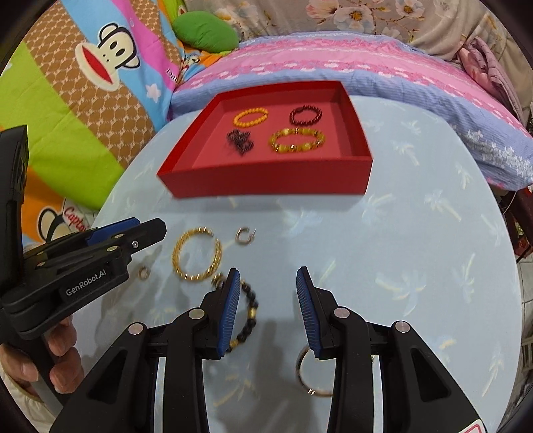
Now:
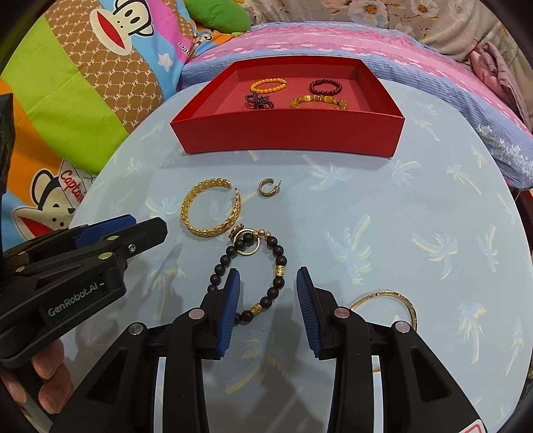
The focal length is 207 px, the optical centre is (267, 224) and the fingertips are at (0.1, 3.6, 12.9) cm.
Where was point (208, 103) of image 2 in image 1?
[192, 145]
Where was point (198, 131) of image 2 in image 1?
[182, 180]
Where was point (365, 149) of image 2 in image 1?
[336, 189]
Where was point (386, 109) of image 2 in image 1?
[360, 145]
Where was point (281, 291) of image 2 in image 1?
[254, 327]
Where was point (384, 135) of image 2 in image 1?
[354, 176]
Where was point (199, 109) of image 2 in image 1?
[182, 154]
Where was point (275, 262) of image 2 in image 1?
[248, 305]
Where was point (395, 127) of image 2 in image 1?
[364, 168]
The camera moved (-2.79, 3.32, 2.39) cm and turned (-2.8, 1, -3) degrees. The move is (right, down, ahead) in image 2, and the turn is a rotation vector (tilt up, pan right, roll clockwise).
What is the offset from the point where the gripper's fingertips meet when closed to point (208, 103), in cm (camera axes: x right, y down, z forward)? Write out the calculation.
Same point in image 1: (192, 145)
Lens distortion: too large to triangulate
Depth ≈ 25.9 cm
Right of the camera ≈ -8.7 cm
Down from the camera ≈ -17.8 cm
From the fingertips = (right, down, depth) − fingertips = (-8.7, -17.8, 25.9) − (0.1, 3.6, 12.9) = (-8.8, -21.4, 13.0) cm
Is that point where the fingertips would close? no
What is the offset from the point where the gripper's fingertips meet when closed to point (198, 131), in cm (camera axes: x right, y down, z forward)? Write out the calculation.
Same point in image 1: (182, 180)
Lens distortion: too large to triangulate
Depth ≈ 19.9 cm
Right of the camera ≈ -7.5 cm
Down from the camera ≈ -10.0 cm
From the fingertips = (right, down, depth) − fingertips = (-7.5, -10.0, 19.9) − (0.1, 3.6, 12.9) = (-7.6, -13.6, 7.0) cm
Is that point where the fingertips would close? no
